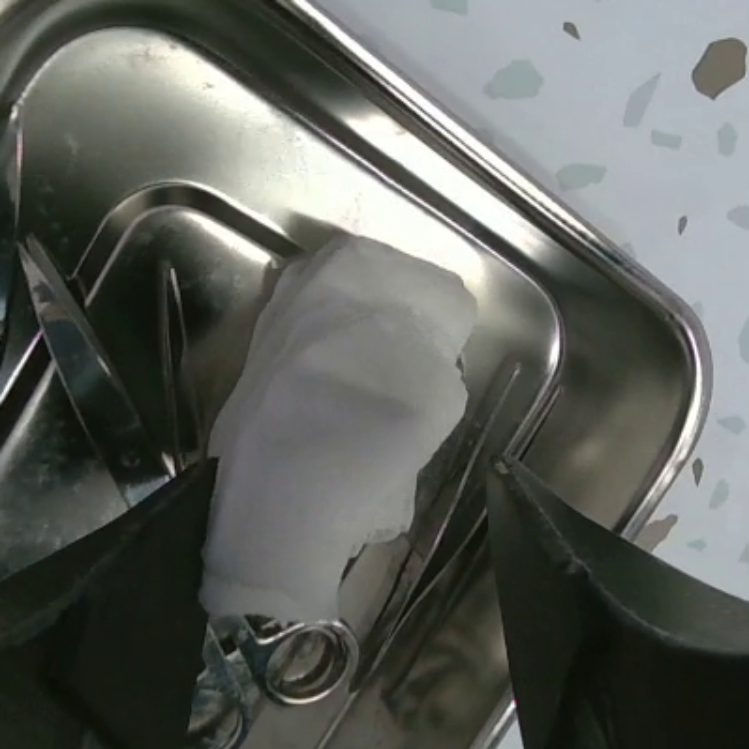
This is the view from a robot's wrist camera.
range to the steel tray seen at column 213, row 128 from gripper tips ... 3 inches
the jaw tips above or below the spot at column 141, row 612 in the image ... above
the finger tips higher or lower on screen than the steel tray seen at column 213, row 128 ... lower
